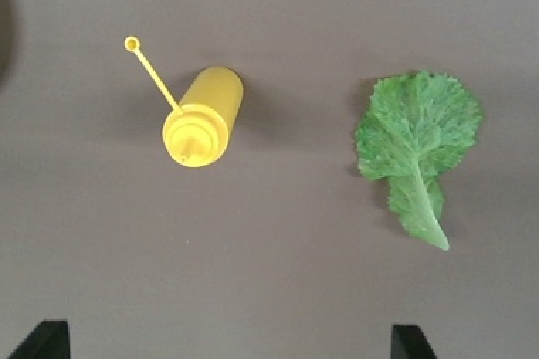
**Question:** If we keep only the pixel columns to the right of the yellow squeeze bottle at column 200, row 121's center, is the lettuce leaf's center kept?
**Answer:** yes

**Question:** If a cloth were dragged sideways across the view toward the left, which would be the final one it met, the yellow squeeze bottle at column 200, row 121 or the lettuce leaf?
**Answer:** the yellow squeeze bottle

